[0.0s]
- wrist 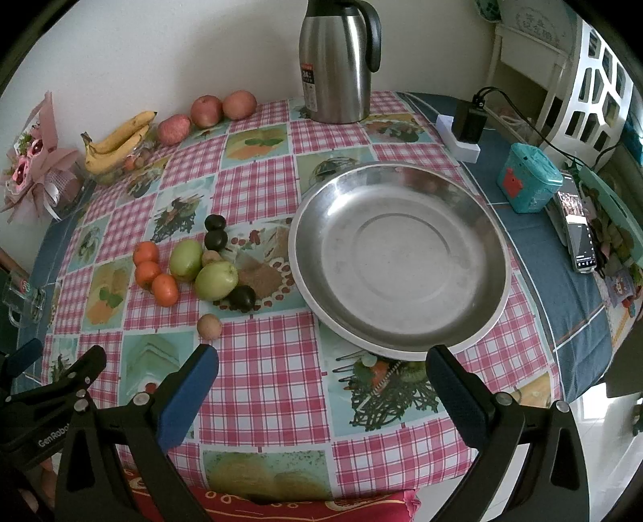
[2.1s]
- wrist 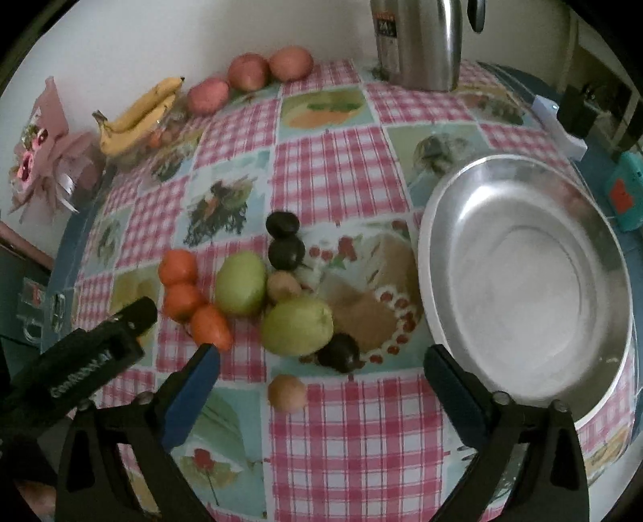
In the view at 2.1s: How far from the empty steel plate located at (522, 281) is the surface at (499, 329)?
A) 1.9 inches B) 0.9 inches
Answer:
A
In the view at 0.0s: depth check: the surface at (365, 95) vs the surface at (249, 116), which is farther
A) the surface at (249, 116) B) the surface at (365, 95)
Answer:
A
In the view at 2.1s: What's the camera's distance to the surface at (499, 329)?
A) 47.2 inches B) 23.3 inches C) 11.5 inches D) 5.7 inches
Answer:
D
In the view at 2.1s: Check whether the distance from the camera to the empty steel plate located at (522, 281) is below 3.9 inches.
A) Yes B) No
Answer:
B
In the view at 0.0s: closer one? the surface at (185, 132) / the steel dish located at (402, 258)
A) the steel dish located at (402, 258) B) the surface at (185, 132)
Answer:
A
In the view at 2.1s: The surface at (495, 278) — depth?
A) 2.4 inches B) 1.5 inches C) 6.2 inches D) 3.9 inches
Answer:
C
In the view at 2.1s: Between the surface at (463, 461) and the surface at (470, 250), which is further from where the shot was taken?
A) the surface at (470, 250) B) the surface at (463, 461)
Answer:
A
